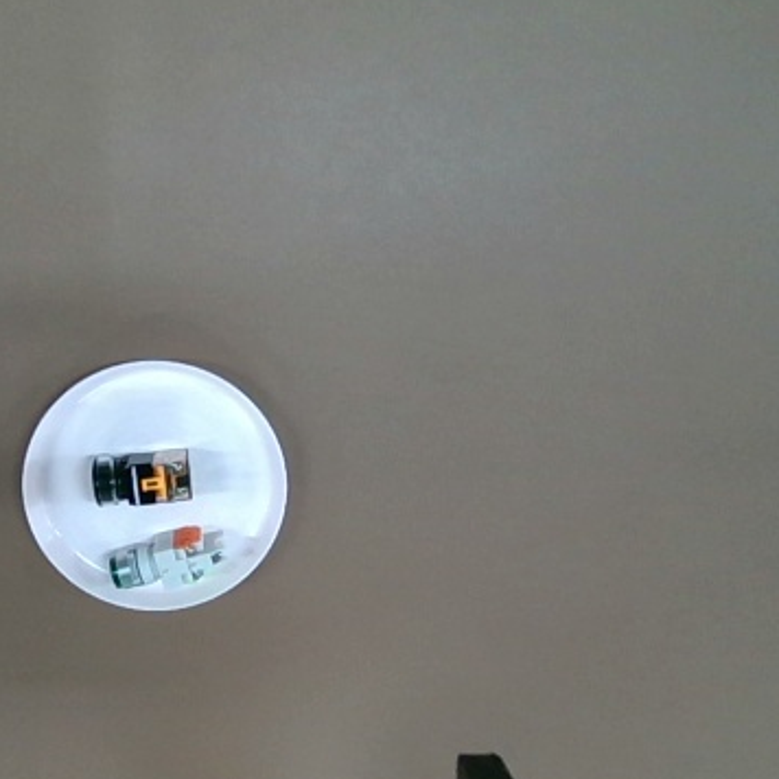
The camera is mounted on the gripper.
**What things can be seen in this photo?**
A round white plate holding two small switch-like parts, a plain grey-brown surface, and a dark object at the bottom edge.

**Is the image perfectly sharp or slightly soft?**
Slightly soft and grainy

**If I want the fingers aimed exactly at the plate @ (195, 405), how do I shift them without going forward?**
Left by 3.2cm and up by 5.1cm

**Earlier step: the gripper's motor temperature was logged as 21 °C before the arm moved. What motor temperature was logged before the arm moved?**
21 °C

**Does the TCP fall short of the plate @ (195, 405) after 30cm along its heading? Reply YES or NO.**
YES

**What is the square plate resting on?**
The plate is actually round, and it rests on a plain grey-brown surface.

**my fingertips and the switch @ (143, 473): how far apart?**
~41.9cm

